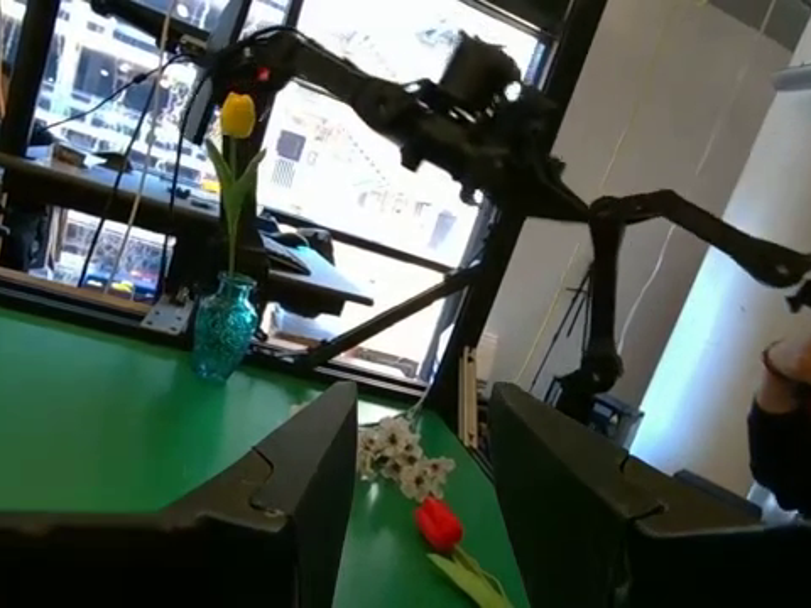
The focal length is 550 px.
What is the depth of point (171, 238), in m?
1.110
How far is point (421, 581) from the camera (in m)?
0.450
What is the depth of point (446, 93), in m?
0.577
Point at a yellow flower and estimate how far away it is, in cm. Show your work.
Position in the image: (239, 108)
Endpoints: (238, 93), (238, 137)
Size in the image = 137 - 93 = 44 px
Real size ≈ 5.2 cm
Distance = focal length · real size / size in the image = 550 · 5.2 / 44 = 65.0 cm
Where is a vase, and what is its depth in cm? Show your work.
Position in the image: (227, 320)
Endpoints: (212, 378), (238, 273)
Size in the image = √((238 - 212)² + (378 - 273)²) = 108 px
Real size ≈ 14.1 cm
Distance = focal length · real size / size in the image = 550 · 14.1 / 108 = 71.8 cm
